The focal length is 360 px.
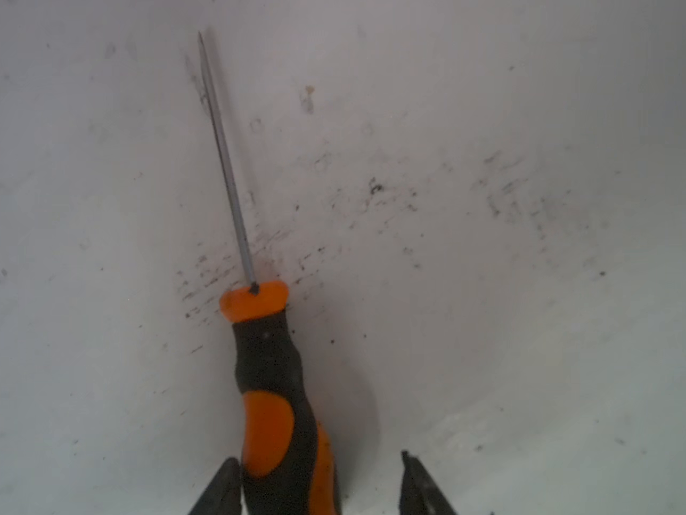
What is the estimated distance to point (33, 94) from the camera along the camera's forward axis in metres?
0.107

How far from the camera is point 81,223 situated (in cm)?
10.6

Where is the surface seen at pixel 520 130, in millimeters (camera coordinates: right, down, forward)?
(55, -37, 116)

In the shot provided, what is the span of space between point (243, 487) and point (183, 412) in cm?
3.2

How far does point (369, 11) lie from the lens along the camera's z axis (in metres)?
0.114

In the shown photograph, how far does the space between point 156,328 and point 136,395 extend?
20mm

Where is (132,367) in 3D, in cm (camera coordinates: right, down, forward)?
(-6.5, 3.2, 10.5)

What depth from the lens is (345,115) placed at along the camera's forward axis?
0.113 meters

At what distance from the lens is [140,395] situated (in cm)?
10.5

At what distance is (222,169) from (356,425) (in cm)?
8.5

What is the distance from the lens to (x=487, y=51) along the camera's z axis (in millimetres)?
116

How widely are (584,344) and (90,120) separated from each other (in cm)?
16.6

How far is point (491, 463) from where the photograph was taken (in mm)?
112

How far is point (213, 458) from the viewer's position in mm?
107
